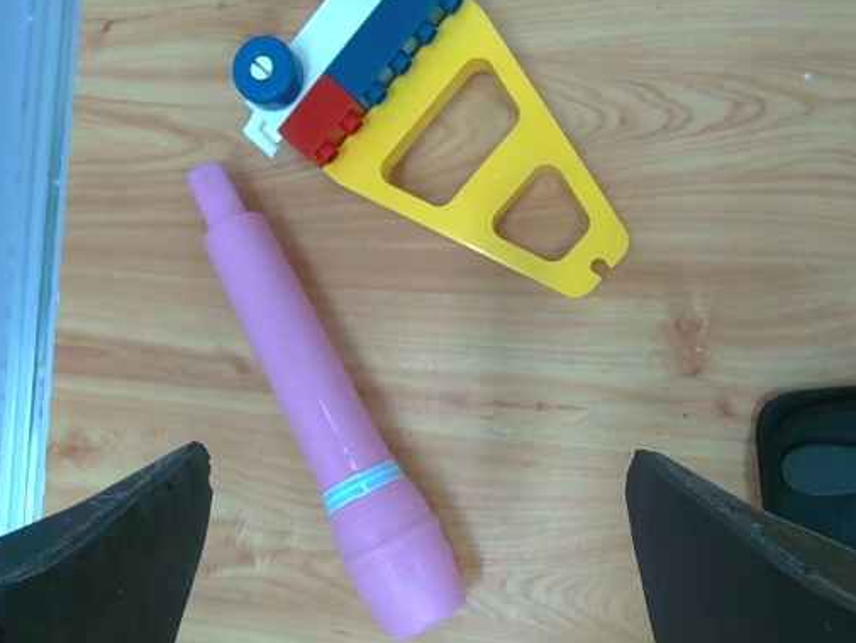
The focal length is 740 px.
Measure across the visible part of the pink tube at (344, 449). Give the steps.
Physical size ≈ 23.0 cm
Endpoints: (203, 167), (432, 625)
Size in the image = sqrt((432 - 203)^2 + (625 - 167)^2) = 512 px
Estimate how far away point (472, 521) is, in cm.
33.2
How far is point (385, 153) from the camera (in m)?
0.320
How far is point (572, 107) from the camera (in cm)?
32.3
